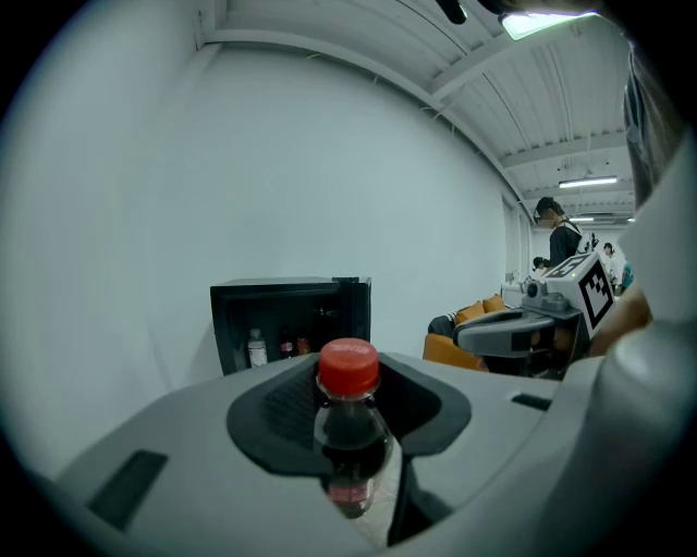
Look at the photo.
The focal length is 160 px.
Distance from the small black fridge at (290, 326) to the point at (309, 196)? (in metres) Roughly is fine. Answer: approx 0.65 metres
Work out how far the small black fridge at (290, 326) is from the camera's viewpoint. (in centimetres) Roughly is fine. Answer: Somewhere near 69 centimetres.
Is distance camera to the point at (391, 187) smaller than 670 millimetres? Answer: no
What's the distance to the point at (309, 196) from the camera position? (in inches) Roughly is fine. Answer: 31 inches.
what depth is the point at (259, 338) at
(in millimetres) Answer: Roughly 576 millimetres from the viewpoint.
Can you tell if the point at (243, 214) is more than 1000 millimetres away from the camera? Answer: no
